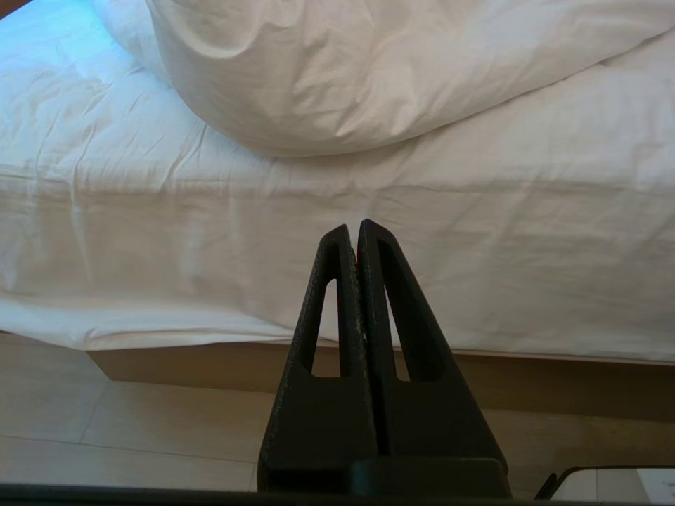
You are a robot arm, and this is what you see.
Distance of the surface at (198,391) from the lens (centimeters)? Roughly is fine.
85
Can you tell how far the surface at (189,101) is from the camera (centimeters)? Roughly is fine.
38
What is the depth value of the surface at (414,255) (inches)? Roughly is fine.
18
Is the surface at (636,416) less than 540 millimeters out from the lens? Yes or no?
no
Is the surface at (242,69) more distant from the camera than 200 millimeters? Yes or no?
yes
